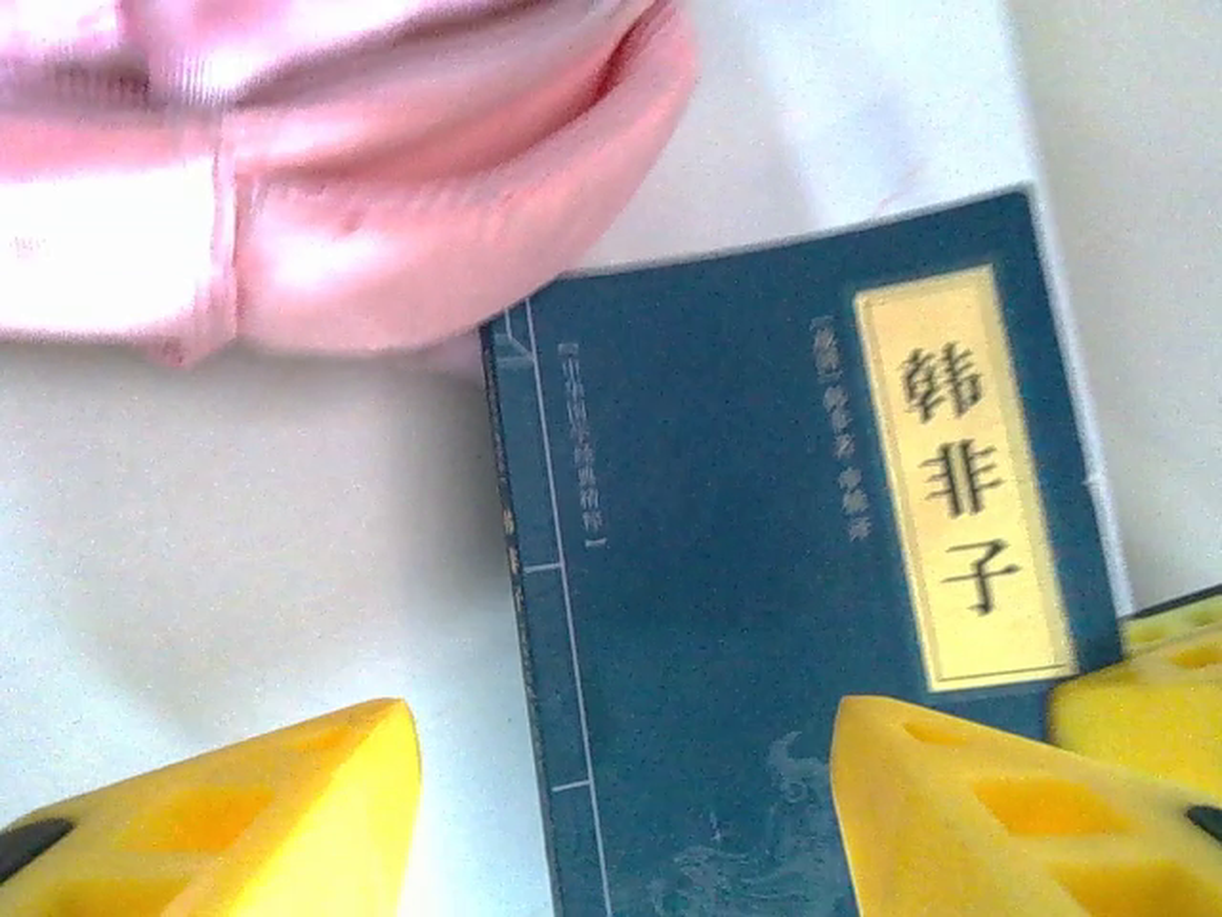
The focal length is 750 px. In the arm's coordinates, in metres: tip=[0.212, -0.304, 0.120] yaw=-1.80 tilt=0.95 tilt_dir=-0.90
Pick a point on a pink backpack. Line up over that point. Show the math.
Pink backpack: at (380, 209)
Where the gripper would land: (324, 686)
Offset right in the picture: about -0.021 m (as if seen from straight overhead; perspective puts the point's pixel right of the landing spot)
Offset up in the picture: about 0.084 m
Picture right, in the arm's axes = (cos(yaw), sin(yaw)) = (cos(-1.80), sin(-1.80)) = (-0.227, -0.974)
Picture up, in the arm's axes = (-sin(yaw), cos(yaw)) = (0.974, -0.227)
Move = offset right * picture right + offset up * picture up = -0.021 * (-0.227, -0.974) + 0.084 * (0.974, -0.227) = (0.087, 0.001) m
New position = tip + move = (0.212, -0.304) + (0.087, 0.001) = (0.299, -0.303) m
Length of the move = sqrt(0.087^2 + 0.001^2) = 0.087 m
Lined up to begin with (within 0.02 m)? 0.087 >= 0.02, so no
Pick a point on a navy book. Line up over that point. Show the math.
Navy book: at (764, 572)
Where the gripper would land: (324, 686)
Offset right in the picture: about 0.070 m
Offset up in the picture: about 0.025 m
Picture right, in the arm's axes = (cos(yaw), sin(yaw)) = (cos(-1.80), sin(-1.80)) = (-0.227, -0.974)
Picture up, in the arm's axes = (-sin(yaw), cos(yaw)) = (0.974, -0.227)
Move = offset right * picture right + offset up * picture up = 0.070 * (-0.227, -0.974) + 0.025 * (0.974, -0.227) = (0.008, -0.074) m
New position = tip + move = (0.212, -0.304) + (0.008, -0.074) = (0.220, -0.378) m
Length of the move = sqrt(0.008^2 + (-0.074)^2) = 0.074 m
Lined up to begin with (within 0.02 m)? 0.074 >= 0.02, so no
